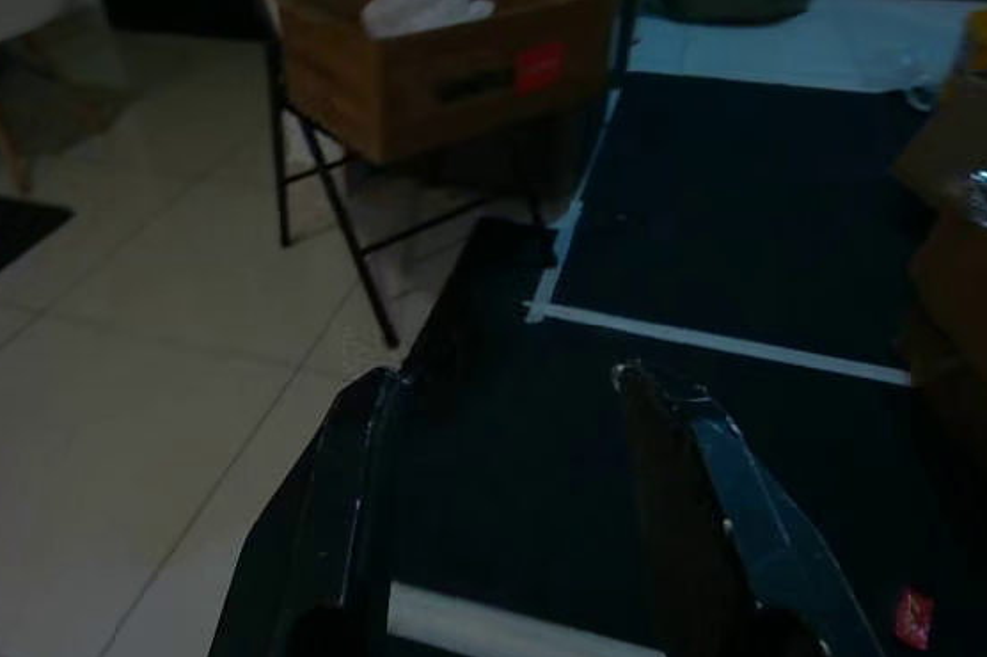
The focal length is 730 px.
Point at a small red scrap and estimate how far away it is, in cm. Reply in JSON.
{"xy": [911, 618], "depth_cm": 87.7}
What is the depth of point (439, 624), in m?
0.886
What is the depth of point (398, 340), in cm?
130.0
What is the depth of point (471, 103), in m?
1.032
